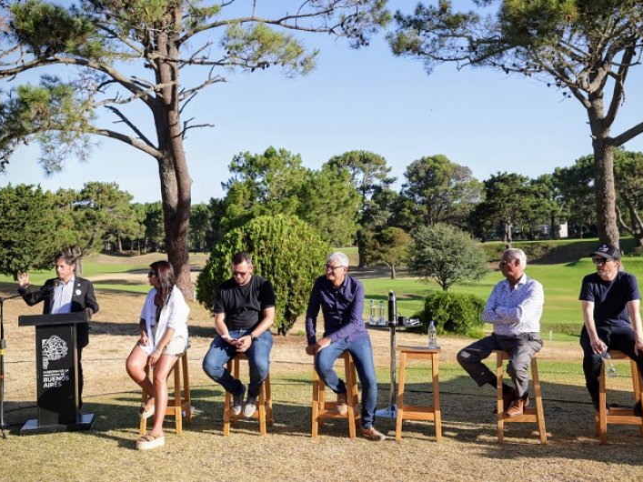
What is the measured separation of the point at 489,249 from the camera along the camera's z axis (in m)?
57.1

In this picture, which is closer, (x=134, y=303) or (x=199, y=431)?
(x=199, y=431)

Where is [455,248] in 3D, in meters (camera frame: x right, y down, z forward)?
(6.40, 0.37, 31.56)

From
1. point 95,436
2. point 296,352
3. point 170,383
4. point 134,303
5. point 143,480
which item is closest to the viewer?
point 143,480

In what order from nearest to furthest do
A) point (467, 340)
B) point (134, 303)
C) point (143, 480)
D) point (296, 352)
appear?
1. point (143, 480)
2. point (296, 352)
3. point (467, 340)
4. point (134, 303)

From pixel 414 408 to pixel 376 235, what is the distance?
45.7m

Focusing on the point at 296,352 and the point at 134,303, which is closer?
the point at 296,352

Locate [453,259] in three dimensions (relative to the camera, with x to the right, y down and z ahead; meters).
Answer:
(6.30, 0.89, 31.50)

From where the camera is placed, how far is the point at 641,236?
174 ft

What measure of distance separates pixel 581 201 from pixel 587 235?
7834 millimetres

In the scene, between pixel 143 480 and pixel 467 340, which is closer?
pixel 143 480

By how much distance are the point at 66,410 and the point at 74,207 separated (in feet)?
143

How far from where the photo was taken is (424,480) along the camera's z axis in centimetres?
466

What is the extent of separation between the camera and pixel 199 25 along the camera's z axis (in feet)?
53.9

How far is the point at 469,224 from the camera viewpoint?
6606 cm

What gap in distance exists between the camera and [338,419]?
668 cm

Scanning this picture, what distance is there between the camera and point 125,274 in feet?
158

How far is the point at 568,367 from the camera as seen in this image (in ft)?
36.6

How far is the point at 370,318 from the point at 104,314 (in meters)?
13.1

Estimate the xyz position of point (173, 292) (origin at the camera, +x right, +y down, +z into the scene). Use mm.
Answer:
(-1372, 476, 6092)

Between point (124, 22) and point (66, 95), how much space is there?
2019mm

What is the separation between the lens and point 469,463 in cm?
505

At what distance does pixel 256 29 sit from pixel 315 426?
1146 centimetres
